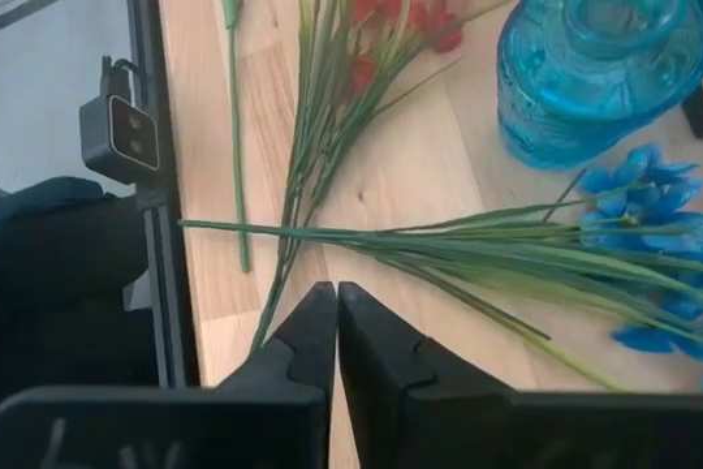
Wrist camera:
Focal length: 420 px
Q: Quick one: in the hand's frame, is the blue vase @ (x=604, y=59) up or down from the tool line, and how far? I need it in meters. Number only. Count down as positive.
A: -0.060
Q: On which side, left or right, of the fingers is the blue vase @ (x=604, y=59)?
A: right
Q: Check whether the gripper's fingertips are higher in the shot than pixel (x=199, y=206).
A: no
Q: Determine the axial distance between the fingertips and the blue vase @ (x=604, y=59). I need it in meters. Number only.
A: 0.062
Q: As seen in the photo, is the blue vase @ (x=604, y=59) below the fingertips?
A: no
